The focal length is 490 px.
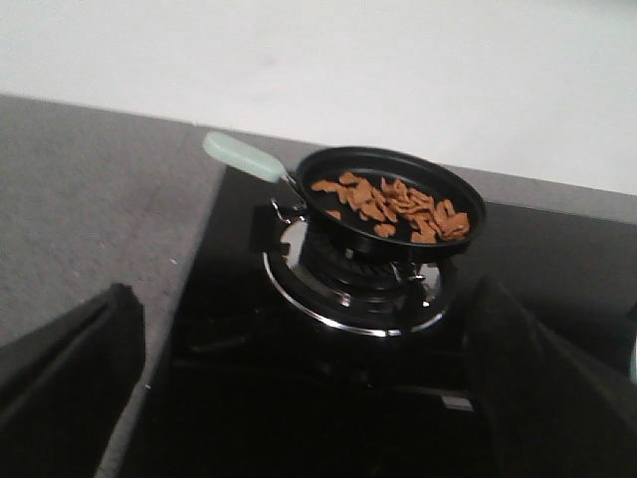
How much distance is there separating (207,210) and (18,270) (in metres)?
0.172

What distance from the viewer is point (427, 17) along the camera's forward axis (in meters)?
0.594

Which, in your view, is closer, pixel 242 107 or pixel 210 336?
pixel 210 336

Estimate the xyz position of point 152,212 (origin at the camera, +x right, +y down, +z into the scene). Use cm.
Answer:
(-16.2, -0.4, 47.6)

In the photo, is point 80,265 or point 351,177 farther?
point 351,177

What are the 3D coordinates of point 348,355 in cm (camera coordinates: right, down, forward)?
(2.2, 10.3, 36.5)

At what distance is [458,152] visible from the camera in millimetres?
699

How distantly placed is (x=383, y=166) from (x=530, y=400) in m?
0.409

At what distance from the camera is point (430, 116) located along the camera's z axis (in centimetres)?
66.6

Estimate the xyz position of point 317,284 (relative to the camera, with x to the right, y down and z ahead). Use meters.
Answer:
(-0.002, 0.056, 0.408)

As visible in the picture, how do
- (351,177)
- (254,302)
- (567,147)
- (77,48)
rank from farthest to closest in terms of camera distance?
(567,147) → (77,48) → (351,177) → (254,302)

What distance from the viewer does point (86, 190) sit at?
48.7cm

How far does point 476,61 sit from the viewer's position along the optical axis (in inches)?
24.59

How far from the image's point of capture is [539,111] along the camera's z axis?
2.176 feet

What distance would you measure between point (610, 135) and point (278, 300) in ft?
1.819

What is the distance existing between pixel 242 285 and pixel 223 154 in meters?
0.114

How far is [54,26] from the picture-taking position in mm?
593

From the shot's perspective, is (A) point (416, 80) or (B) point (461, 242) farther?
(A) point (416, 80)

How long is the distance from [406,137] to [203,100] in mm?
282

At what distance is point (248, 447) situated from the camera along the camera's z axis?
11.52 inches

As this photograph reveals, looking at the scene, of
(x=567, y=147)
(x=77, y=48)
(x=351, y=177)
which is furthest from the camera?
(x=567, y=147)

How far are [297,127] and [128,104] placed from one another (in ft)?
0.735

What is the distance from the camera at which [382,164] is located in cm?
48.3
